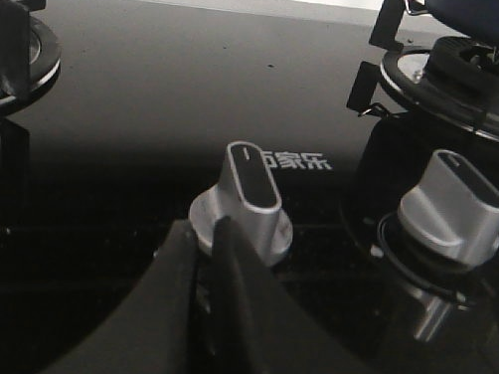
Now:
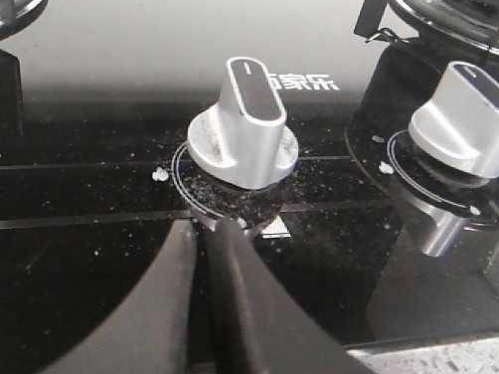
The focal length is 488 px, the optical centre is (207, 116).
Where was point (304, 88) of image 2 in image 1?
[299, 166]
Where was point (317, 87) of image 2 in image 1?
[311, 166]
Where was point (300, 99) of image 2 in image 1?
[295, 178]
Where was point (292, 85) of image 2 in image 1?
[288, 163]
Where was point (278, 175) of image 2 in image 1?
[274, 259]
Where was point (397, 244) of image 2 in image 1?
[387, 329]
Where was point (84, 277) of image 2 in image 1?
hidden
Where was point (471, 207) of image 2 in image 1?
[458, 293]
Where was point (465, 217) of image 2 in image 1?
[452, 303]
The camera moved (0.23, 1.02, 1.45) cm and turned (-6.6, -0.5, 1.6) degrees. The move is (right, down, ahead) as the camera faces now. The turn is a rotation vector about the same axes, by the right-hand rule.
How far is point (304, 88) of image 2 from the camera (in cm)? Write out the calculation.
Match in image 1: (299, 166)
Lens distortion: small
Without the rotation = (299, 166) rotated by (6.6, 0.5, -1.6) degrees = (304, 107)
Shift in y = 107 - 88 = 19 px
Pixels from centre = 107 - 116 = -9 px
Depth = (focal length * move down - pixels from centre * move ahead) / shift = (488 * 1.02 - (-9) * 1.45) / 19 = (497.76 - (-13.05)) / 19 = 510.81 / 19 = 26.9 cm
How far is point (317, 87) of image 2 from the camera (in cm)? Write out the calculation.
Match in image 1: (311, 166)
Lens distortion: small
Without the rotation = (311, 166) rotated by (6.6, 0.5, -1.6) degrees = (316, 107)
Shift in y = 107 - 87 = 20 px
Pixels from centre = 107 - 116 = -9 px
Depth = (focal length * move down - pixels from centre * move ahead) / shift = (488 * 1.02 - (-9) * 1.45) / 20 = (497.76 - (-13.05)) / 20 = 510.81 / 20 = 25.5 cm
